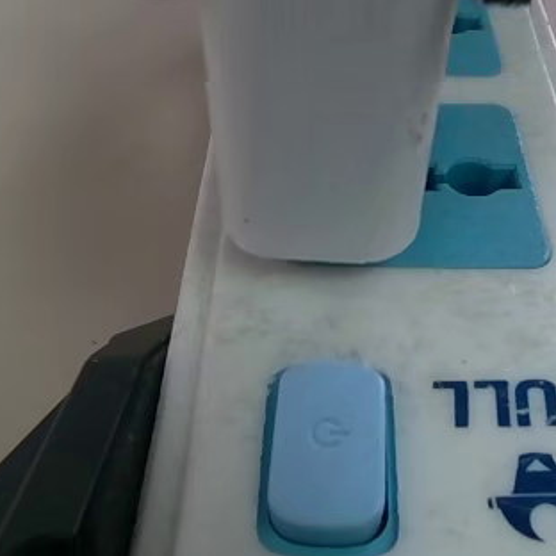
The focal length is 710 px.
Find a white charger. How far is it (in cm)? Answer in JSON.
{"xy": [316, 49], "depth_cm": 6.4}
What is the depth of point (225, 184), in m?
0.082
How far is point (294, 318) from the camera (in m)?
0.085
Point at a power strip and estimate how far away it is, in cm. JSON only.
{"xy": [474, 444], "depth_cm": 7.4}
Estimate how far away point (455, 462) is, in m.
0.073
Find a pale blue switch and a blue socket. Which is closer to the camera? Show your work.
Pale blue switch: at (327, 451), depth ≈ 7.0 cm
Blue socket: at (489, 184), depth ≈ 10.4 cm
Comparison: 7.0 < 10.4
Closer to the camera: pale blue switch
